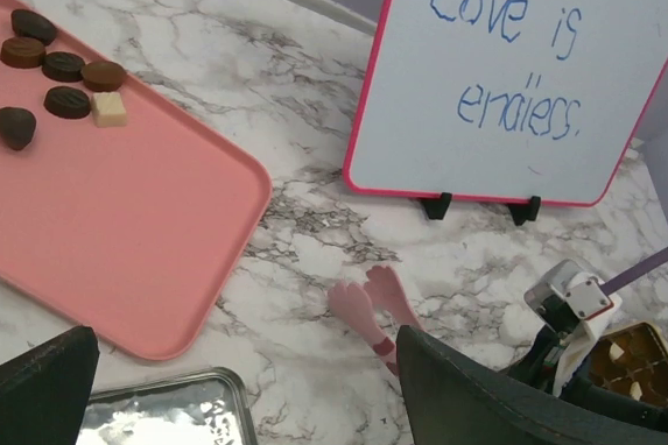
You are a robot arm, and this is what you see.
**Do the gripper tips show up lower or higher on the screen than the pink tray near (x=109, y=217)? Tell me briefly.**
The gripper tips are lower in the picture.

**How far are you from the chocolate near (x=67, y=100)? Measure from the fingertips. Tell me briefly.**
Measured from the fingertips, the chocolate near (x=67, y=100) is 0.350 metres away.

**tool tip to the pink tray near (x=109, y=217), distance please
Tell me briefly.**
From the fingertips, the distance to the pink tray near (x=109, y=217) comes to 0.292 metres.

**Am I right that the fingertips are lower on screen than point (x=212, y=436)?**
No.

